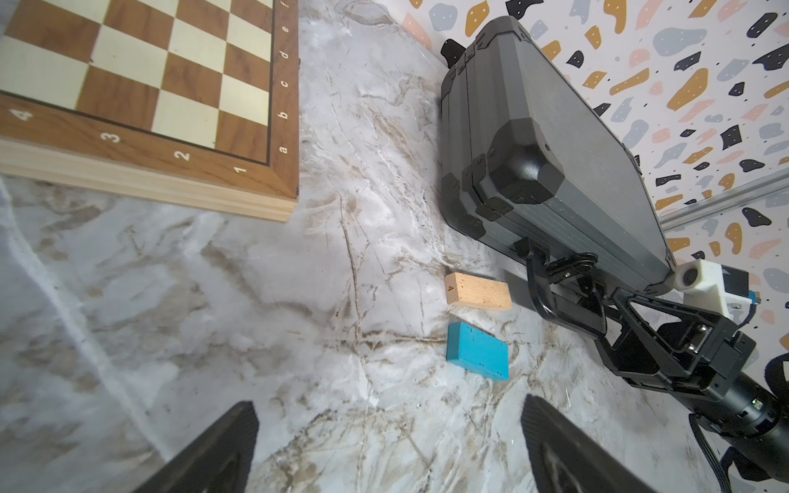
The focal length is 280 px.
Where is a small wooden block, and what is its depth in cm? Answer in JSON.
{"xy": [472, 291], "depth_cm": 24.8}
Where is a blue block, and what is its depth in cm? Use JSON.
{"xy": [478, 351], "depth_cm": 22.7}
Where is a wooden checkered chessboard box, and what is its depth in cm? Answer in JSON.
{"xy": [149, 93], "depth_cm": 13.7}
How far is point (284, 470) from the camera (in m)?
0.142
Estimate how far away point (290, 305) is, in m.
0.170
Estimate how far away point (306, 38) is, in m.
0.258
